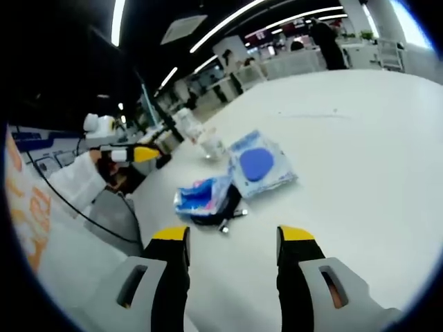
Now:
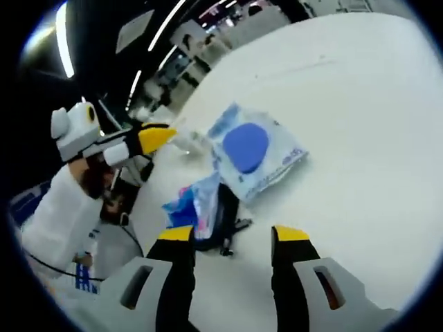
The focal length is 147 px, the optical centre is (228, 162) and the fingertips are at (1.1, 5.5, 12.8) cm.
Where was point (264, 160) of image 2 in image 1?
[266, 175]
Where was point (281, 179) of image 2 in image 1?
[274, 188]
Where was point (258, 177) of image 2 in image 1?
[259, 185]
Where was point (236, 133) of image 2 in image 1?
[251, 153]
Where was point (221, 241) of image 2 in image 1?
[221, 220]
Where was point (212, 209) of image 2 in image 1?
[221, 197]
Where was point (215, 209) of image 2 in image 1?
[223, 198]
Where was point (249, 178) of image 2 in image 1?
[252, 184]
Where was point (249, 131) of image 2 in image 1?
[261, 153]
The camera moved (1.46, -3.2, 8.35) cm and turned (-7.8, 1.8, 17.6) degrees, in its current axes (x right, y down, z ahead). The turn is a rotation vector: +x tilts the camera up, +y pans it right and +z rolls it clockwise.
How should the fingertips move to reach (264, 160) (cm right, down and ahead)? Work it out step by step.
Match in image 1: (266, 175)
Lens distortion: small
With the camera's turn undone = (266, 175) rotated by (7.8, -1.8, -17.6) degrees = (260, 144)
Disparity in y = 144 - 160 = -16 px
Pixels from centre = 144 - 162 = -18 px
Depth = (focal length · move down - pixels from centre · move ahead) / disparity = (147 · (-3.2) - (-18) · 8.35) / (-16) = (-470.4 - (-150.3)) / (-16) = -320.1 / (-16) = 20.0 cm
Right of the camera = (x - centre x) · depth / focal length = (264 - 228) · 20.0 / 147 = 4.9 cm
Down from the camera = (y - centre y) · depth / focal length = (160 - 162) · 20.0 / 147 = -0.3 cm
Offset = (right, down, depth) - fingertips = (4.9, -0.3, 20.0) - (1.1, 5.5, 12.8) = (3.8, -5.8, 7.2) cm
Would the fingertips close on that exact spot? no
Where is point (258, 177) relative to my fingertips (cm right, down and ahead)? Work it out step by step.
Match in image 1: (259, 185)
Lens distortion: small
With the camera's turn undone = (259, 185) rotated by (7.8, -1.8, -17.6) degrees = (256, 155)
Disparity in y = 155 - 177 = -22 px
Pixels from centre = 155 - 162 = -7 px
Depth = (focal length · move down - pixels from centre · move ahead) / disparity = (147 · (-3.2) - (-7) · 8.35) / (-22) = (-470.4 - (-58.45)) / (-22) = -411.95 / (-22) = 18.7 cm
Right of the camera = (x - centre x) · depth / focal length = (258 - 228) · 18.7 / 147 = 3.8 cm
Down from the camera = (y - centre y) · depth / focal length = (177 - 162) · 18.7 / 147 = 1.9 cm
Offset = (right, down, depth) - fingertips = (3.8, 1.9, 18.7) - (1.1, 5.5, 12.8) = (2.7, -3.6, 5.9) cm
Would the fingertips close on that exact spot? no
